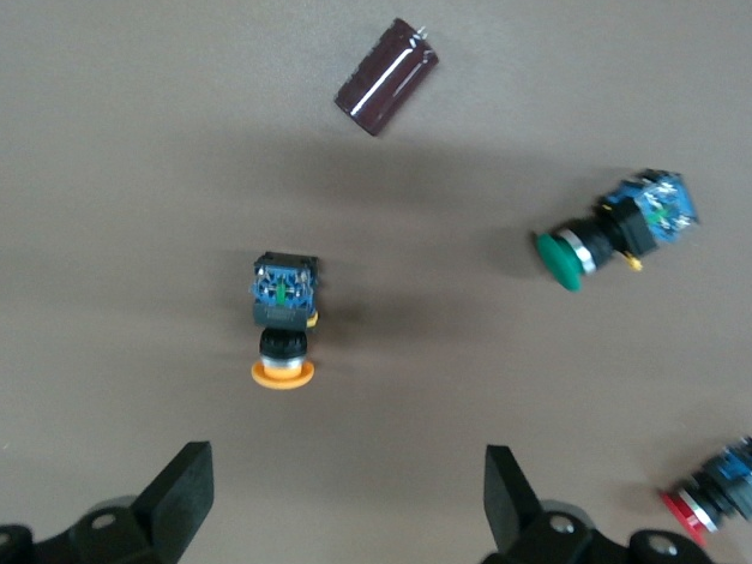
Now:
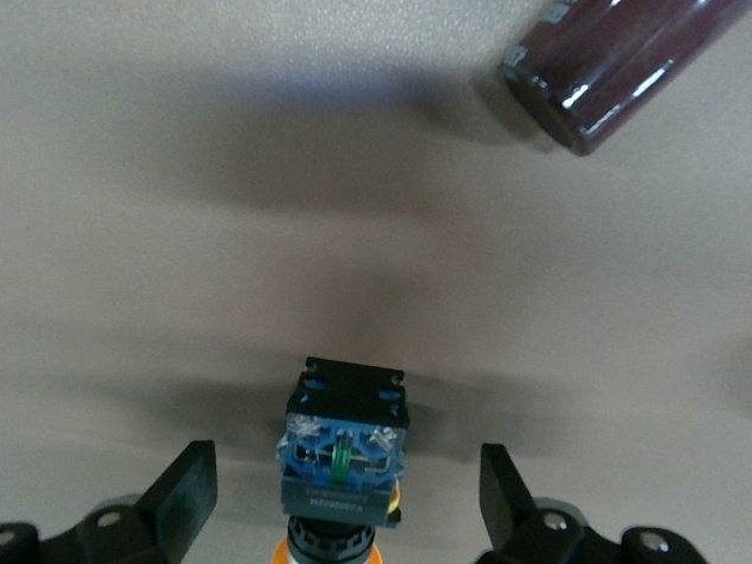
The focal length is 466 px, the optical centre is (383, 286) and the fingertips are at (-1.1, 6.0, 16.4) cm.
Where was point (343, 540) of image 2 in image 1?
[286, 340]
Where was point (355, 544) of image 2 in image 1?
[293, 344]
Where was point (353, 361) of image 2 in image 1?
[290, 252]
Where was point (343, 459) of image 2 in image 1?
[282, 291]
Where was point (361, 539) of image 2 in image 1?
[296, 342]
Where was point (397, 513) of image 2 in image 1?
[316, 332]
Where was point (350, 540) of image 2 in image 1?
[290, 341]
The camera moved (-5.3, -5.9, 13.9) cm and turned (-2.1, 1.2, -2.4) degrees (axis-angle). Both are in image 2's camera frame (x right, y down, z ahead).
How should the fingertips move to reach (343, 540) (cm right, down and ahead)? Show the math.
In image 1: (286, 340)
Lens distortion: small
Without the rotation = (286, 340) rotated by (2.1, -1.2, 2.4) degrees = (274, 319)
Parallax in y = 319 - 540 = -221 px
Pixels from centre = 319 - 286 = 33 px
Depth = (focal length * move down - pixels from centre * move ahead) / parallax = (466 * (-5.9) - 33 * 13.9) / (-221) = (-2749.4 - 458.7) / (-221) = -3208.1 / (-221) = 14.5 cm
Right of the camera = (x - centre x) * depth / focal length = (343 - 383) * 14.5 / 466 = -1.2 cm
Down from the camera = (y - centre y) * depth / focal length = (540 - 286) * 14.5 / 466 = 7.9 cm
From the fingertips = (right, down, depth) - fingertips = (-1.2, 7.9, 14.5) - (-1.1, 6.0, 16.4) = (-0.1, 1.9, -1.9) cm
If I closed now, would that point be between the fingertips? maybe
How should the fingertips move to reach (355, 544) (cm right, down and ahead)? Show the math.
In image 1: (293, 344)
Lens distortion: small
Without the rotation = (293, 344) rotated by (2.1, -1.2, 2.4) degrees = (281, 323)
Parallax in y = 323 - 544 = -221 px
Pixels from centre = 323 - 286 = 37 px
Depth = (focal length * move down - pixels from centre * move ahead) / parallax = (466 * (-5.9) - 37 * 13.9) / (-221) = (-2749.4 - 514.3) / (-221) = -3263.7 / (-221) = 14.8 cm
Right of the camera = (x - centre x) * depth / focal length = (355 - 383) * 14.8 / 466 = -0.9 cm
Down from the camera = (y - centre y) * depth / focal length = (544 - 286) * 14.8 / 466 = 8.2 cm
From the fingertips = (right, down, depth) - fingertips = (-0.9, 8.2, 14.8) - (-1.1, 6.0, 16.4) = (0.2, 2.2, -1.6) cm
If I closed now, would that point be between the fingertips? no
